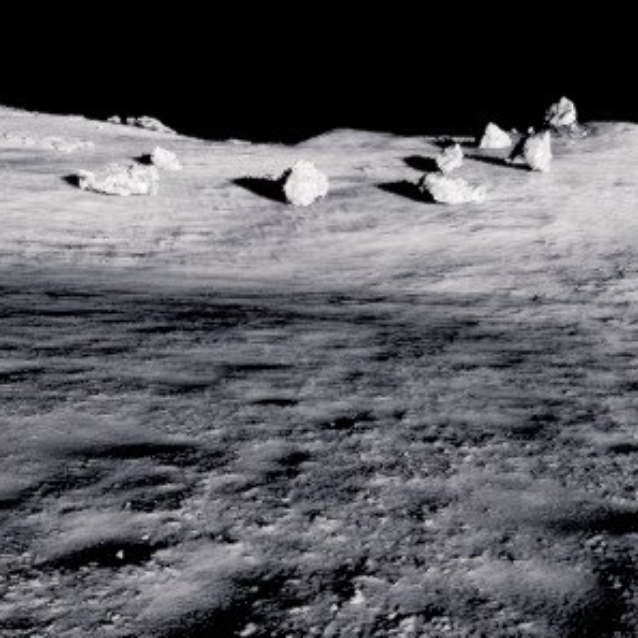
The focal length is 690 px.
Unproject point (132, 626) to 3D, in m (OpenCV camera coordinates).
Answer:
(-0.96, 1.60, 3.48)

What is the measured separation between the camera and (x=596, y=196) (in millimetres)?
41068

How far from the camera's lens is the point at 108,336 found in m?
11.5

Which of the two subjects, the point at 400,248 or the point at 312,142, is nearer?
the point at 400,248

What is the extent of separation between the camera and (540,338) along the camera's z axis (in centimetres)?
1523

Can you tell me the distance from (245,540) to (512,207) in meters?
35.5

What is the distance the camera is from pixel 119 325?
1257 centimetres

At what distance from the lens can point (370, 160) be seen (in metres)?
46.7

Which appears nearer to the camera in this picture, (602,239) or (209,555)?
(209,555)

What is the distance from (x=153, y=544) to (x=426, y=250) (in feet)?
84.3

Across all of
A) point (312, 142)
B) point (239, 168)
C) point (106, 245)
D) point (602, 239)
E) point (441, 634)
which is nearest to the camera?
point (441, 634)

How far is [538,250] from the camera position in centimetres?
2944

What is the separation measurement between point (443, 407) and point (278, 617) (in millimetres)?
5380

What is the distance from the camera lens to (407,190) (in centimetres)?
3984

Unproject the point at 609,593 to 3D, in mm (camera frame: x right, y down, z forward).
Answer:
(1872, 1775, 4176)

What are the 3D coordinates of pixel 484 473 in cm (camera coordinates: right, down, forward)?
(157, 147, 628)

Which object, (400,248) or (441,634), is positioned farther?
(400,248)

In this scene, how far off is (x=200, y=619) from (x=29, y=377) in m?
5.64

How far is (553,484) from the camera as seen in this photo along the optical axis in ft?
20.1

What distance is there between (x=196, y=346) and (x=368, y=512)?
21.5 feet

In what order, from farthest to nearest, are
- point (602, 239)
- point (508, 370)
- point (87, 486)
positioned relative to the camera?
point (602, 239)
point (508, 370)
point (87, 486)

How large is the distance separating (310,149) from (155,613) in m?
48.9

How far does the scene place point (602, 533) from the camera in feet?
16.7
